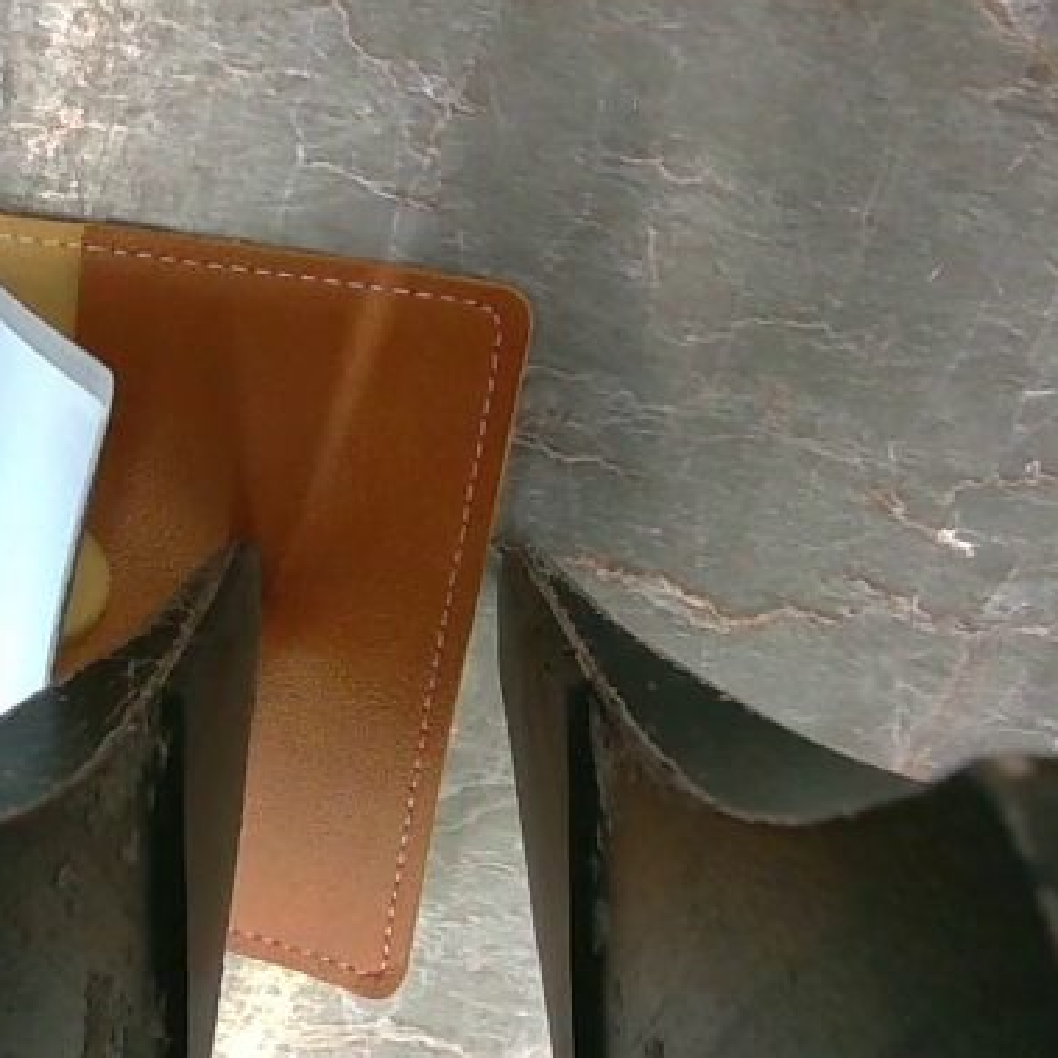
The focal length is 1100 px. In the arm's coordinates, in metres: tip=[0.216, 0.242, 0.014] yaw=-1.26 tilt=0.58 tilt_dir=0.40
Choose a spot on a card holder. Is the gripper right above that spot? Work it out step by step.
Card holder: pixel (314, 408)
Spot straight below the gripper: (378, 553)
Gap right in the picture ≈ -0.009 m
Gap up in the picture ≈ 0.022 m
Picture right, in the arm's axes = (cos(yaw), sin(yaw)) = (cos(-1.26), sin(-1.26)) = (0.306, -0.952)
Picture up, in the arm's axes = (-sin(yaw), cos(yaw)) = (0.952, 0.306)
Move = gap right × picture right + gap up × picture up = -0.009 × (0.306, -0.952) + 0.022 × (0.952, 0.306) = (0.018, 0.015) m
Goal = tip + move = (0.216, 0.242) + (0.018, 0.015) = (0.234, 0.257) m
Length of the move = √(0.018² + 0.015²) = 0.023 m
Lined up (within 0.02 m)? 0.023 ≥ 0.02, so no
